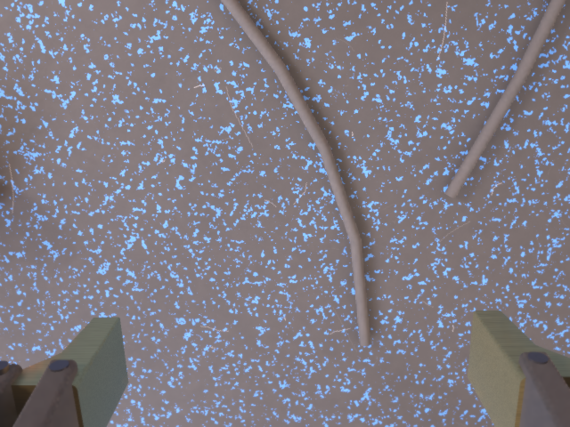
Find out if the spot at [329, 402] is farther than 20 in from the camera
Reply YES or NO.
NO.

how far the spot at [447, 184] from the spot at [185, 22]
5.0 in.

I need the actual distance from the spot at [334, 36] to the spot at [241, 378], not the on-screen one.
6.3 in.

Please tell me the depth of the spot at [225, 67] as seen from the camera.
8.2 in.

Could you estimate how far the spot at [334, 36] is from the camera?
8.1 in.

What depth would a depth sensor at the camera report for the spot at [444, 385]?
9.8 in.

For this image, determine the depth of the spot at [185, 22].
8.0 in.

